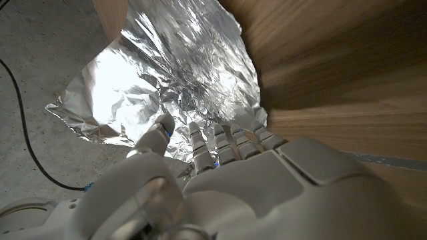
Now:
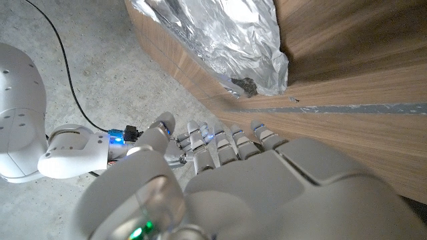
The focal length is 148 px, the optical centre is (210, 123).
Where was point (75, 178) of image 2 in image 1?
hidden
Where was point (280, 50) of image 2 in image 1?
[260, 102]
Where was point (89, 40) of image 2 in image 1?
[63, 61]
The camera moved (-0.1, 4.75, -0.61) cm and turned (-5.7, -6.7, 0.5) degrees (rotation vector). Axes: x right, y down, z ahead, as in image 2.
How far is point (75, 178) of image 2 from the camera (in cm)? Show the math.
Same point in image 1: hidden, so can't triangulate
Depth by eye: about 70.7 cm
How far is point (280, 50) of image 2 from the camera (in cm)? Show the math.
Same point in image 1: (260, 102)
Lens distortion: small, but non-square pixels can throw off triangulation
Depth by eye: about 22.5 cm
